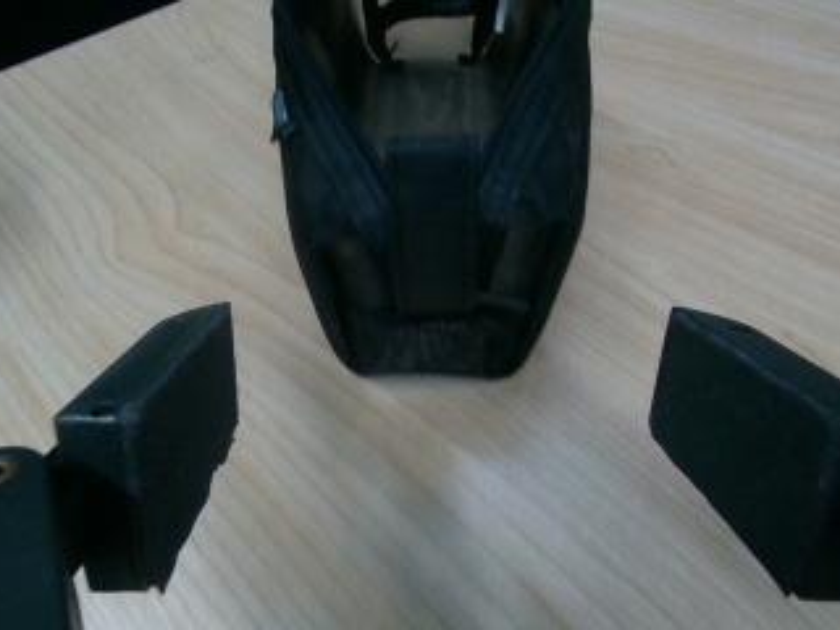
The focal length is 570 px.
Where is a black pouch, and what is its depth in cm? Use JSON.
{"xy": [437, 148], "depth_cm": 11.3}
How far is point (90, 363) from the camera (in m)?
0.188
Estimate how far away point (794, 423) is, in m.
0.069
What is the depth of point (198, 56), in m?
0.322
